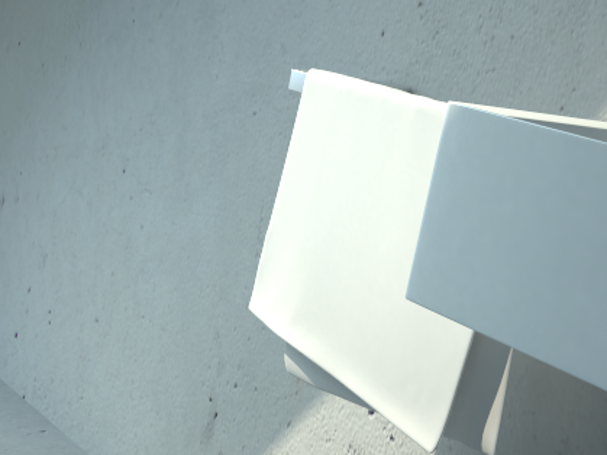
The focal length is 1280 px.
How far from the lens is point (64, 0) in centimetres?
271

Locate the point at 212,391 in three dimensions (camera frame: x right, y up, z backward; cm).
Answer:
(-16, -28, -224)

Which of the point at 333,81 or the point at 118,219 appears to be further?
the point at 118,219

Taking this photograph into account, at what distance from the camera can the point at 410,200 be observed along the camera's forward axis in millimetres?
1588

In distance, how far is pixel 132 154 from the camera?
2.47m

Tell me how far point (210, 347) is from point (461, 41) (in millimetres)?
742

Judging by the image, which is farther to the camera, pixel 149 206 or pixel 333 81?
pixel 149 206

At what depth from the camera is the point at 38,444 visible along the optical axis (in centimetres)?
254

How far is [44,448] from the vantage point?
8.30 feet

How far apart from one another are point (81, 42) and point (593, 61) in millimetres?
1310

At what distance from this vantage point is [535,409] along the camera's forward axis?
1696 mm

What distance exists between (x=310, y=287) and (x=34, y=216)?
121 centimetres

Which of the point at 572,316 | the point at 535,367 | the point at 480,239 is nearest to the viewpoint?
the point at 572,316

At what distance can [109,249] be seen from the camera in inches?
99.4

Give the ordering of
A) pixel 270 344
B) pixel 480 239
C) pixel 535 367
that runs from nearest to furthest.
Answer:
pixel 480 239 < pixel 535 367 < pixel 270 344

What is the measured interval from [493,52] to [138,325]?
3.18 ft

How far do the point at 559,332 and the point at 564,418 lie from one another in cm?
53

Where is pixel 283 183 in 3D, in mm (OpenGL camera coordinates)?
(-28, 61, -1781)

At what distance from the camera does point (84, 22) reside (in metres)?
2.64

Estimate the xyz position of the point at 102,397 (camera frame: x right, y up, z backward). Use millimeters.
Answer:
(-396, -334, -2519)

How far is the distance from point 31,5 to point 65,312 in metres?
0.71

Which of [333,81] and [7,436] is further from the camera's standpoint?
[7,436]

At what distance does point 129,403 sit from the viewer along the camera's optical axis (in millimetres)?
2441
